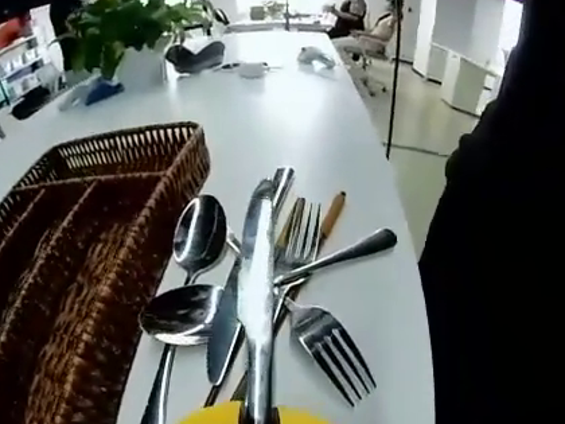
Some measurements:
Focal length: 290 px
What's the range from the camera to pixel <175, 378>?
Depth: 14.2 centimetres.

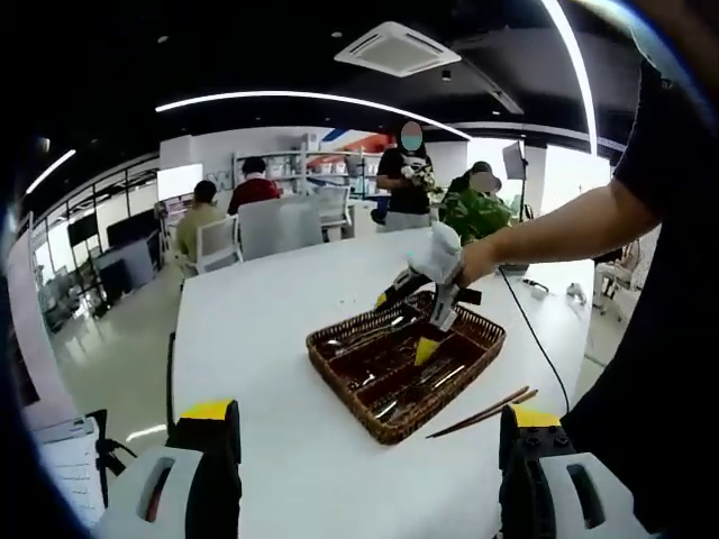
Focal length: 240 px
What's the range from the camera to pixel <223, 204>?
Depth: 351.8 centimetres.

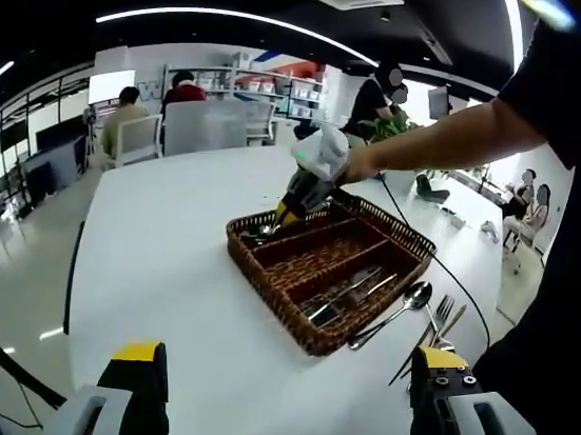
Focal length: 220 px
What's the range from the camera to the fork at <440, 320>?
Depth: 27.9 centimetres.

